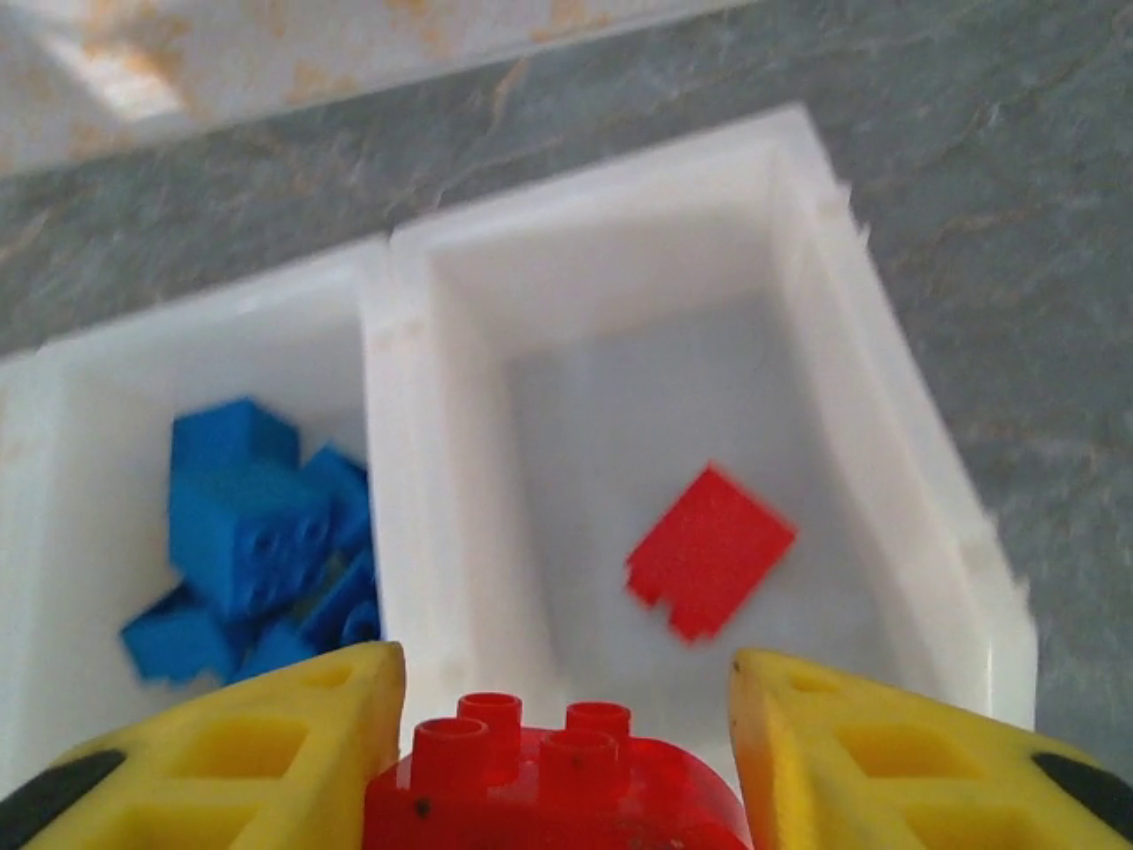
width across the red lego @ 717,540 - 3.1cm.
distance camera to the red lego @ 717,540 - 19.2cm.
